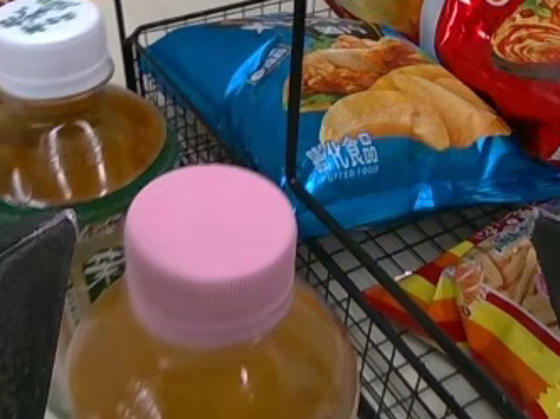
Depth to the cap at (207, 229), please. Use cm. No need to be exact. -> Around 11 centimetres
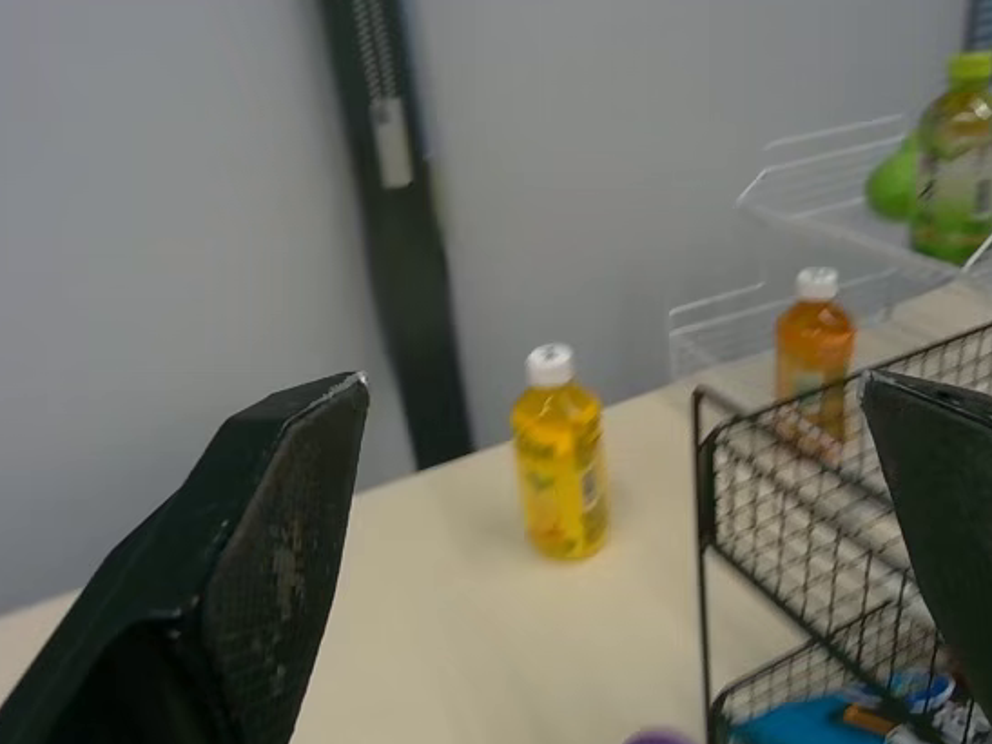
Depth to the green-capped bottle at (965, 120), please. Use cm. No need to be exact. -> Around 50 centimetres
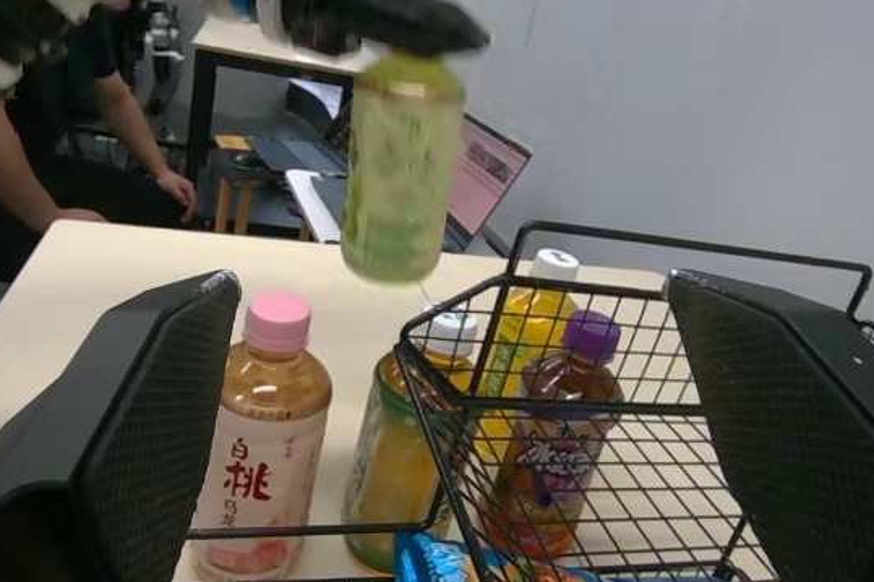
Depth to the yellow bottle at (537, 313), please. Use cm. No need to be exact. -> Around 34 centimetres
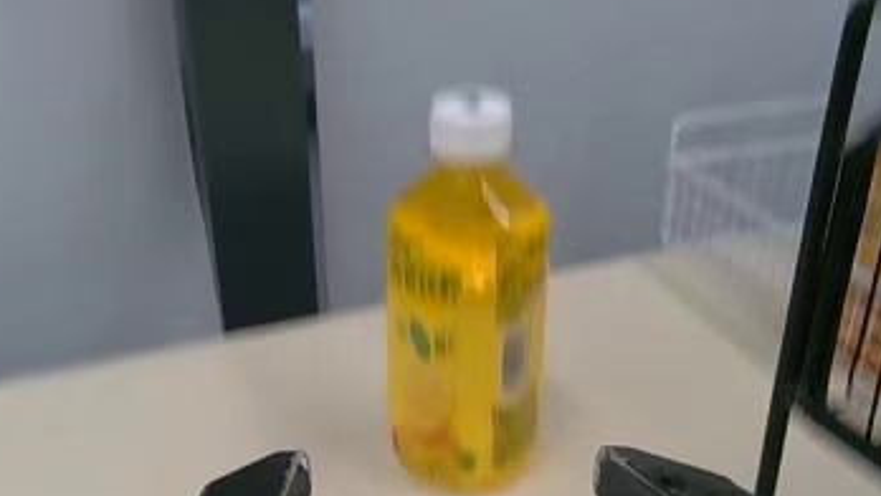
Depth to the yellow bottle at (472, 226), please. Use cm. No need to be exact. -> Around 36 centimetres
